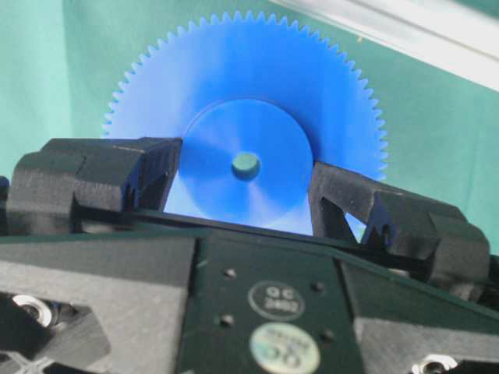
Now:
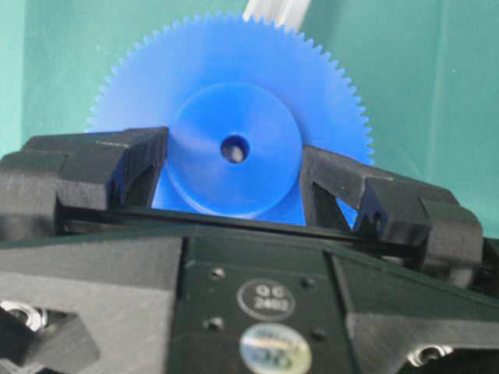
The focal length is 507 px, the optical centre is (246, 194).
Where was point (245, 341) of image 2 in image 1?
moved
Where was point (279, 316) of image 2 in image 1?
moved
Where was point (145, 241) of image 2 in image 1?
moved
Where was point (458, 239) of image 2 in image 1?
moved
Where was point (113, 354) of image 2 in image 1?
moved
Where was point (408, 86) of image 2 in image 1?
out of view
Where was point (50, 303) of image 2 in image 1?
moved
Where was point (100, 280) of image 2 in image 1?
moved
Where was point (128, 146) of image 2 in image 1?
moved
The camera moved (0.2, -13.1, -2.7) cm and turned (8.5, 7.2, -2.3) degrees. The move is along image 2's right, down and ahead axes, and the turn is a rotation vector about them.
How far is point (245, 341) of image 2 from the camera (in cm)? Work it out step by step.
Match in image 1: it moved, so can't triangulate
Depth by eye ≈ 7.5 cm
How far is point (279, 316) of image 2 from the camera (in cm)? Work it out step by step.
Match in image 1: it moved, so can't triangulate
Depth by eye ≈ 8.1 cm
